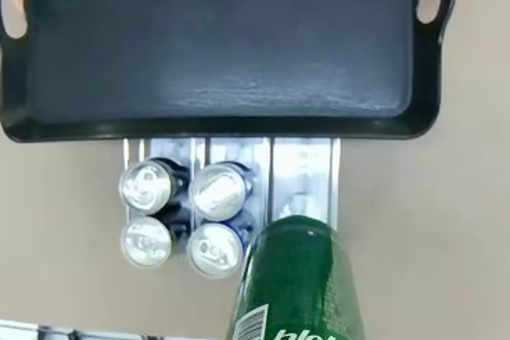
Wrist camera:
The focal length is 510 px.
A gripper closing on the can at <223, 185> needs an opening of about 0.052 m.
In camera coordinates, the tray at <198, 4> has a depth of 0.396 m.
